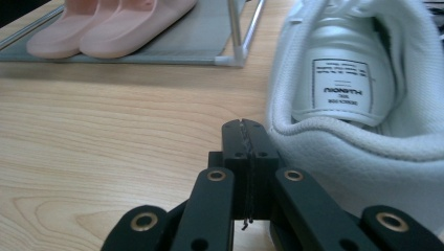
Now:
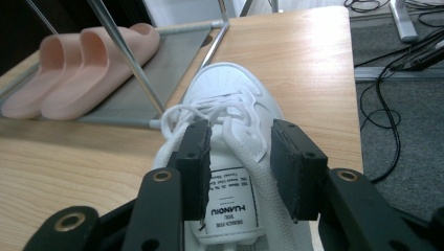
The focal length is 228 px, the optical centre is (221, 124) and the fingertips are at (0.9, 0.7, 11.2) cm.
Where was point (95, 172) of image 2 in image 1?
[159, 104]
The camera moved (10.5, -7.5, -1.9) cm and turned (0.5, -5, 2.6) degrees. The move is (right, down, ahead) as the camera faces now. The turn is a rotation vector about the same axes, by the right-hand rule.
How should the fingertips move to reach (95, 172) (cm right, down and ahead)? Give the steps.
In image 1: (159, 104)
Lens distortion: small
Corrected for the turn = (159, 104) rotated by (-0.5, 5, -2.6) degrees = (179, 109)
Shift in x = 179 - 95 = 84 px
Pixels from centre = 179 - 221 = -42 px
Depth = (focal length · move right - pixels from centre · move ahead) / shift = (228 · 10.5 - (-42) · (-1.9)) / 84 = (2394 - 79.8) / 84 = 2314.2 / 84 = 27.5 cm
Right of the camera = (x - centre x) · depth / focal length = (95 - 221) · 27.5 / 228 = -15.2 cm
Down from the camera = (y - centre y) · depth / focal length = (172 - 124) · 27.5 / 228 = 5.8 cm
From the fingertips = (right, down, depth) - fingertips = (-15.2, 5.8, 27.5) - (0.9, 0.7, 11.2) = (-16.1, 5.1, 16.3) cm
Between the fingers? no
